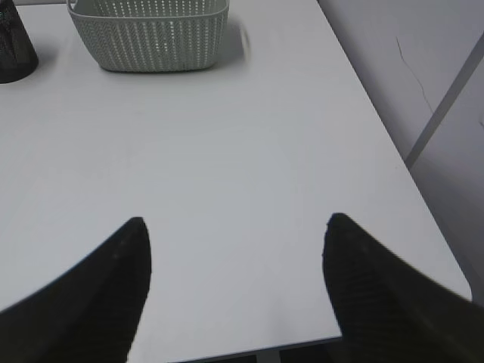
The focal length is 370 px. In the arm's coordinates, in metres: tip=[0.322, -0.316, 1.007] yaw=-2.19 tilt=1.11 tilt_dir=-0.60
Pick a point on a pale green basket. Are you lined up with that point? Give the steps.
Pale green basket: at (130, 35)
Going straight down, the gripper lands: below the image
Gap right in the image ≈ -0.130 m
Gap up in the image ≈ 0.356 m
Image right, in the arm's axes = (cos(yaw), sin(yaw)) = (cos(-2.19), sin(-2.19)) = (-0.580, -0.814)
Image up, in the arm's axes = (-sin(yaw), cos(yaw)) = (0.814, -0.580)
Move = gap right × image right + gap up × image up = -0.130 × (-0.580, -0.814) + 0.356 × (0.814, -0.580) = (0.365, -0.101) m
Goal = tip + move = (0.322, -0.316) + (0.365, -0.101) = (0.687, -0.417) m
Length of the move = √(0.365² + (-0.101)²) = 0.379 m
Lined up (within 0.02 m)? 0.379 ≥ 0.02, so no
